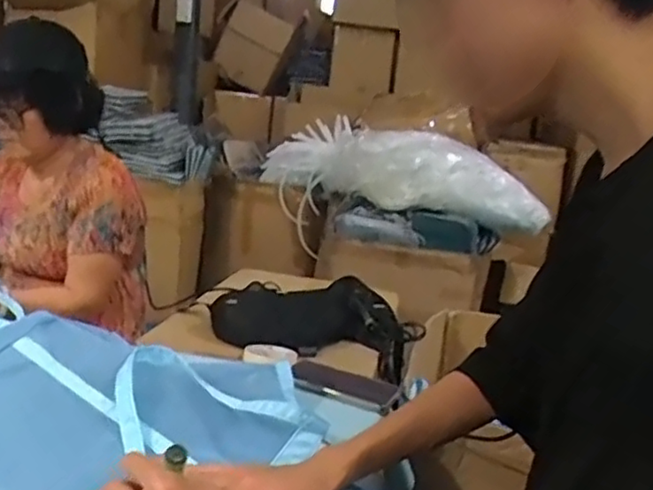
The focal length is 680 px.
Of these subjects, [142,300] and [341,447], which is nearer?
[341,447]

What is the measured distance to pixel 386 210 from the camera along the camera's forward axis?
2615 mm

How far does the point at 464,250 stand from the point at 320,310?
1.353 meters

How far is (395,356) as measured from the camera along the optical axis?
121.6 centimetres

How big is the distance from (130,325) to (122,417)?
0.692m

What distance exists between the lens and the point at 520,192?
2325 millimetres

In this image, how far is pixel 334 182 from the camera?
2.811m

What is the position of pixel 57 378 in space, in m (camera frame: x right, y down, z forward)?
(-0.289, 0.144, 0.735)

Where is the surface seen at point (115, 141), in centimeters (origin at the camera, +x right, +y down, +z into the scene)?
(-81.0, -39.5, 261.7)

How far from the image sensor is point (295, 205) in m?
2.786

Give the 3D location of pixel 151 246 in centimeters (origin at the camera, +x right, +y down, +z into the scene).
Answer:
(-72.8, 0.6, 284.2)

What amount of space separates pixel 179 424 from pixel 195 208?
2.027m

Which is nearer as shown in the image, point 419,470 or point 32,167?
point 419,470

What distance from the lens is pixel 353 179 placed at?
2.674 metres

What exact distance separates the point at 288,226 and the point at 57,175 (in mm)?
1636

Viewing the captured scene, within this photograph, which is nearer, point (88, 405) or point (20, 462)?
point (20, 462)

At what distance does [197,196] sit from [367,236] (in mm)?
745

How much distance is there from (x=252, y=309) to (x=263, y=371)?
0.362 metres

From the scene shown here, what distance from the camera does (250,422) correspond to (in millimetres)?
805

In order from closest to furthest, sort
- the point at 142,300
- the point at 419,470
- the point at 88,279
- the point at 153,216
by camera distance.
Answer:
1. the point at 419,470
2. the point at 88,279
3. the point at 142,300
4. the point at 153,216

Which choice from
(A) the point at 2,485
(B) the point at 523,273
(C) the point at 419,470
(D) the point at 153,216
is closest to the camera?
(A) the point at 2,485

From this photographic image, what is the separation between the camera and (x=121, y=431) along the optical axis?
70.5 cm

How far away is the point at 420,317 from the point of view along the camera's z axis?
280.8cm
